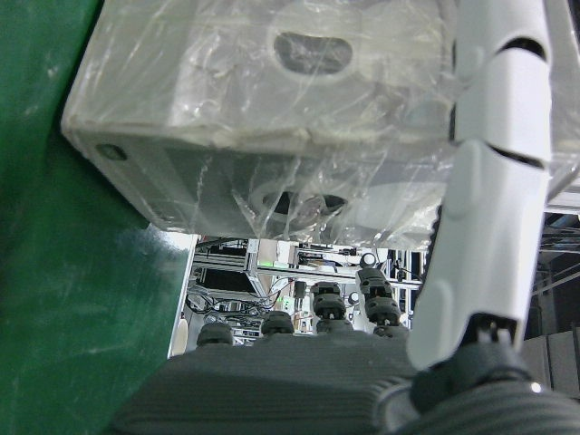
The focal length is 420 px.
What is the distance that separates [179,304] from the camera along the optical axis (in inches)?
10.80

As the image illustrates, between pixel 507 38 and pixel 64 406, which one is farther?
pixel 64 406

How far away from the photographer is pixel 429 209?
0.143 m

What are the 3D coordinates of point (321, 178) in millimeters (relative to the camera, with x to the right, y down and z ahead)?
(10, -14, 134)

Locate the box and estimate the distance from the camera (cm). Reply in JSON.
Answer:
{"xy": [271, 117], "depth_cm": 11.7}

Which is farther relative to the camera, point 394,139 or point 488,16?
point 394,139

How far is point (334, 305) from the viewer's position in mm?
227

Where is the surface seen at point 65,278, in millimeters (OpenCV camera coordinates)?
(-75, 19, 140)

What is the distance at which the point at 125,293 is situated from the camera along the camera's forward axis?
190 mm

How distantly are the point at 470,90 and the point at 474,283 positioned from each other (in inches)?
1.56

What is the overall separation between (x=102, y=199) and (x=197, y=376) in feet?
0.303

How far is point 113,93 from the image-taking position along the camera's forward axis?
11.7 cm

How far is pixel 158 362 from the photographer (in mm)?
245

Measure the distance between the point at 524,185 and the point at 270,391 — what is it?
6.3 centimetres

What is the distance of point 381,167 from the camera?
0.125 m

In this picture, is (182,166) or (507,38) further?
(182,166)

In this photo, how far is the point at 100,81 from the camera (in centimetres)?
11.8

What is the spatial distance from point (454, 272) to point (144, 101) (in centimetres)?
9.1
